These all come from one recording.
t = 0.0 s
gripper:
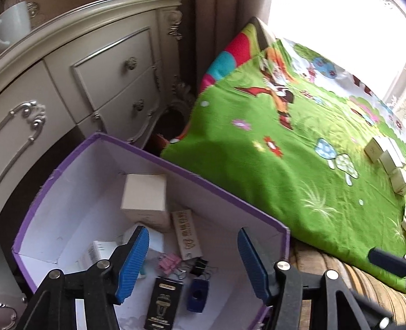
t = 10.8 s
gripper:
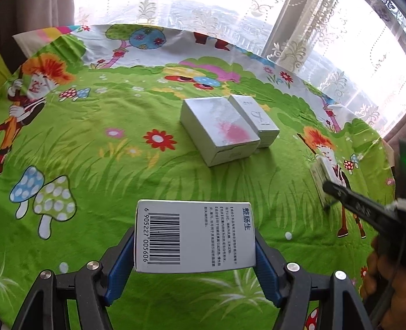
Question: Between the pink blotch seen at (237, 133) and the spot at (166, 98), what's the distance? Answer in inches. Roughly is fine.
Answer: 5

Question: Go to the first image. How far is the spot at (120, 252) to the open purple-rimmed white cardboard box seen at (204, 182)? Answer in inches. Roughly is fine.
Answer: 5

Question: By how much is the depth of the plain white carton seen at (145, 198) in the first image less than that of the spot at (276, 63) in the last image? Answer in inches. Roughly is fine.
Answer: 10

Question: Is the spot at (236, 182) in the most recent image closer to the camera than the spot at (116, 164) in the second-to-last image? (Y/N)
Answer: Y

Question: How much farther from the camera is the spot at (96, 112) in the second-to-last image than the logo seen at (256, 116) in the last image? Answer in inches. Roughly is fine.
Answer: 2

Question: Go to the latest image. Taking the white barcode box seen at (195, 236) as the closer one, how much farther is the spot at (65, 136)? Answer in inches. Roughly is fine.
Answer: 4

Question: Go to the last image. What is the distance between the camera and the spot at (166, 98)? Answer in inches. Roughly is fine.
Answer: 11

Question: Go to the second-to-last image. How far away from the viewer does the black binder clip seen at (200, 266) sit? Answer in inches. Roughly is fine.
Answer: 9

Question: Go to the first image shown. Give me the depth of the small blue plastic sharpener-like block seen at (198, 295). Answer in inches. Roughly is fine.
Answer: 8

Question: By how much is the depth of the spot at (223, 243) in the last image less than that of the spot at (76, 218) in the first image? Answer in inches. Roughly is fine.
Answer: 6

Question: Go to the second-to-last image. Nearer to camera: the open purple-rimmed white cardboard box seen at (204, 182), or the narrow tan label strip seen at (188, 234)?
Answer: open purple-rimmed white cardboard box

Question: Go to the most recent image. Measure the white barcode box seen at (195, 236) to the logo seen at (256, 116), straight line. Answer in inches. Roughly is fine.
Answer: 8

